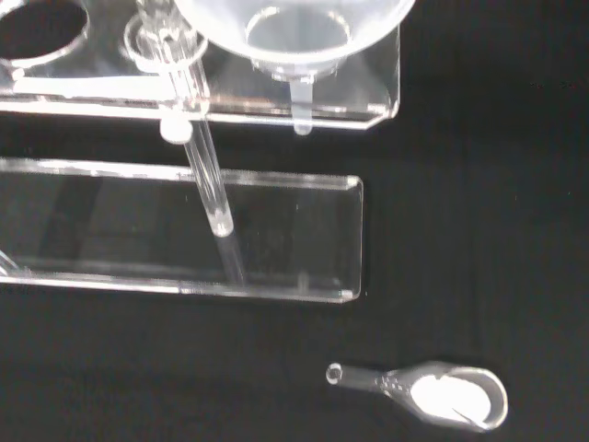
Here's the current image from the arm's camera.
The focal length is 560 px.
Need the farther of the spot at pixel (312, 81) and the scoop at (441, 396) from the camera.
scoop at (441, 396)

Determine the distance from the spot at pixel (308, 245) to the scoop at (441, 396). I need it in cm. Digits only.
13.1

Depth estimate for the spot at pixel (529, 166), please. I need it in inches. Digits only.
16.8

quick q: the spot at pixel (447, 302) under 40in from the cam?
yes

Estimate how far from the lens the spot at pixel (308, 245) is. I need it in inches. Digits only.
15.6

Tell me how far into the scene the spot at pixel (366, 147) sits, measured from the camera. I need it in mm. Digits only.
437

